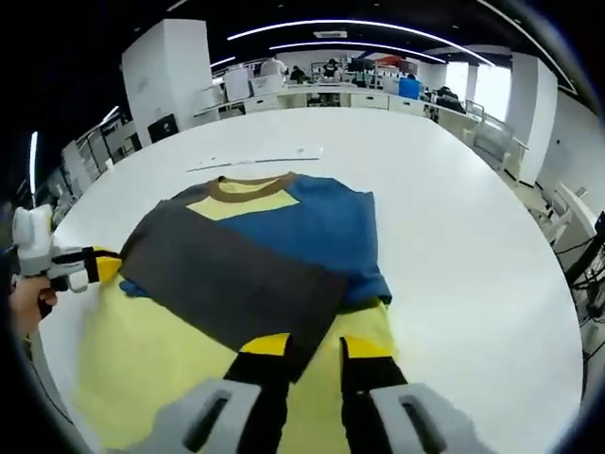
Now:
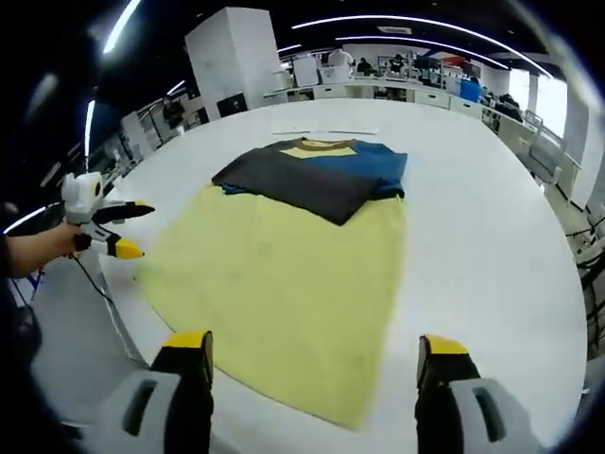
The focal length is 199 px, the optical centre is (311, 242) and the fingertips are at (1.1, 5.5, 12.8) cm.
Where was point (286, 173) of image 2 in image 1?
[191, 260]
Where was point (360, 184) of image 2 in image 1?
[319, 285]
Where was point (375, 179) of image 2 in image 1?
[342, 270]
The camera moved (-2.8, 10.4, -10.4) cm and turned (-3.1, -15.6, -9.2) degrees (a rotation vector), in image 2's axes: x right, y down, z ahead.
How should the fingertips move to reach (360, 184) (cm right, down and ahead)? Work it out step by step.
Match in image 1: (319, 285)
Lens distortion: small
Corrected for the turn = (319, 285) rotated by (3.1, 15.6, 9.2) degrees = (368, 281)
Disparity in y = 281 - 184 = 97 px
Pixels from centre = 281 - 242 = 39 px
Depth = (focal length * move down - pixels from centre * move ahead) / disparity = (199 * 10.4 - 39 * (-10.4)) / 97 = (2069.6 - (-405.6)) / 97 = 2475.2 / 97 = 25.5 cm
Right of the camera ~ 6.7 cm
Down from the camera ~ -7.8 cm
Offset = (right, down, depth) - fingertips = (6.7, -7.8, 25.5) - (1.1, 5.5, 12.8) = (5.6, -13.3, 12.7) cm
Between the fingers? no
